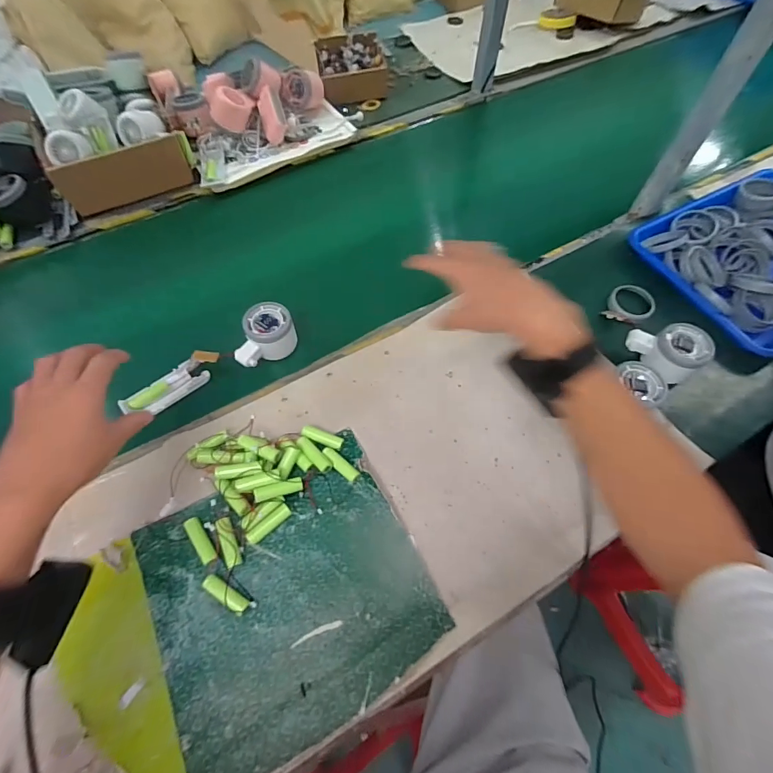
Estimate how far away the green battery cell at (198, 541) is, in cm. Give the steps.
Edges: (189, 518), (212, 563)
Physical span ≈ 5.1 cm
Span in the image = √((212 - 189)² + (563 - 518)²) = 51 px
Focal length ≈ 400 px
Depth = focal length × physical span / span in the image = 400 × 5.1 / 51 = 40.0 cm
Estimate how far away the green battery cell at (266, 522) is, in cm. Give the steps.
Edges: (246, 542), (289, 507)
Physical span ≈ 5.7 cm
Span in the image = √((289 - 246)² + (542 - 507)²) = 55 px
Depth = focal length × physical span / span in the image = 400 × 5.7 / 55 = 41.5 cm
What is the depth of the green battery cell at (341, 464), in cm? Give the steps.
Edges: (323, 449), (357, 479)
Physical span ≈ 5.0 cm
Span in the image = √((357 - 323)² + (479 - 449)²) = 45 px
Depth = focal length × physical span / span in the image = 400 × 5.0 / 45 = 44.4 cm
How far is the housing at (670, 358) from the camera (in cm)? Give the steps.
Edges: (625, 346), (715, 346)
Physical span ≈ 11.0 cm
Span in the image = 715 - 625 = 90 px
Depth = focal length × physical span / span in the image = 400 × 11.0 / 90 = 48.9 cm
